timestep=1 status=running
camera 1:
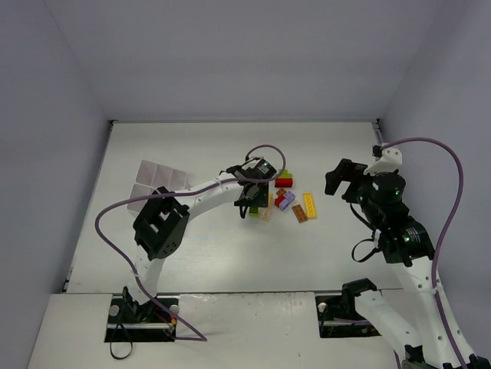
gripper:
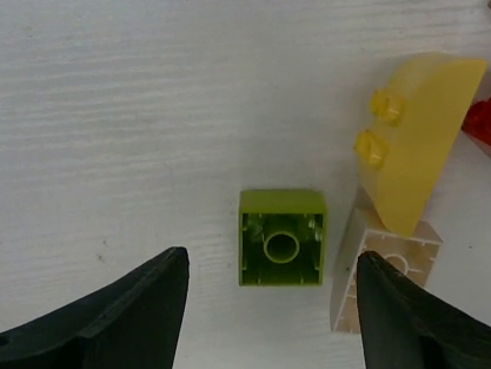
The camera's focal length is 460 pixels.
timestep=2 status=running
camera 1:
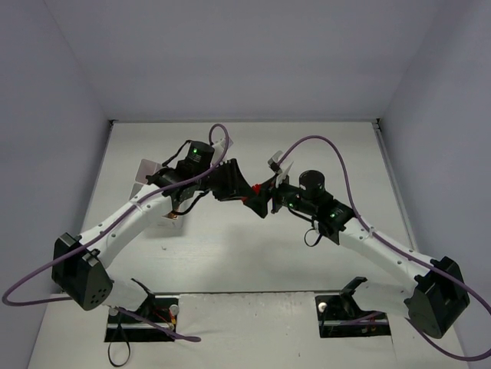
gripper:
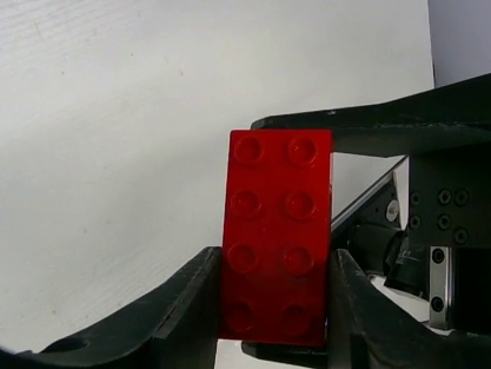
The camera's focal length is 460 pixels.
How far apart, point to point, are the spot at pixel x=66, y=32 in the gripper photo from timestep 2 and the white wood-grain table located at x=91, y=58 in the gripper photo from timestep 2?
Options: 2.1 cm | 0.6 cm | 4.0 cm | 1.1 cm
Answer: 2.1 cm
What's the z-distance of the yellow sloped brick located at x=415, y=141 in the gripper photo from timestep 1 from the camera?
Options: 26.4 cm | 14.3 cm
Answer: 14.3 cm
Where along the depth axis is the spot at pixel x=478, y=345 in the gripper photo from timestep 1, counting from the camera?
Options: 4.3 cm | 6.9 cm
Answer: 6.9 cm
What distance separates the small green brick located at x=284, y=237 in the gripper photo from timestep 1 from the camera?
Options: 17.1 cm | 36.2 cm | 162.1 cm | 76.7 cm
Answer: 17.1 cm
